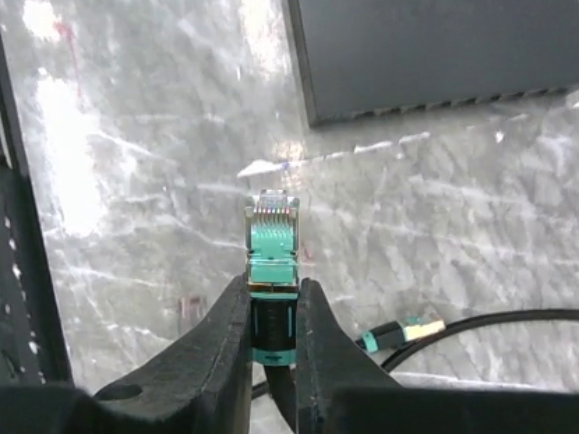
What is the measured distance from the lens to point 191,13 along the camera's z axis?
0.295 meters

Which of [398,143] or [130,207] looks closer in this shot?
[130,207]

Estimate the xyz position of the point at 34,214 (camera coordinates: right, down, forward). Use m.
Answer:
(-0.129, -0.001, 0.277)

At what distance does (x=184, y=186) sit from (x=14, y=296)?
10.0cm

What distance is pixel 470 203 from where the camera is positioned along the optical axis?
0.308 m

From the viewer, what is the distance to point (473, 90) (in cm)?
28.7

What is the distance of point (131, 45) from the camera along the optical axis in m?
0.289

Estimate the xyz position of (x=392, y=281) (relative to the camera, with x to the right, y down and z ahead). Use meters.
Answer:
(0.056, 0.035, 0.299)

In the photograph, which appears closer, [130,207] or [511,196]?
[130,207]

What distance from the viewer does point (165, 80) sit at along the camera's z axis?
290 millimetres

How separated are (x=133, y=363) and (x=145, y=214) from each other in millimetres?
76

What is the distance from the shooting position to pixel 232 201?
0.290 m

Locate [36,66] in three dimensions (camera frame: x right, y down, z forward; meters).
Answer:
(-0.130, -0.077, 0.282)

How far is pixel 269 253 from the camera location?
121mm

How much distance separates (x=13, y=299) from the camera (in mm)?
270

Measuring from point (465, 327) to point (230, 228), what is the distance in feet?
0.458

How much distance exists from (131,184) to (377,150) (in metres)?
0.133

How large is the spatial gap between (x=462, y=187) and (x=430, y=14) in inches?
3.74

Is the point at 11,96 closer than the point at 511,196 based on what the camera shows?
Yes

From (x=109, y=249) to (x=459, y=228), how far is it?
18.9 cm

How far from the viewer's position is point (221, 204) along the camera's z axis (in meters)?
0.289
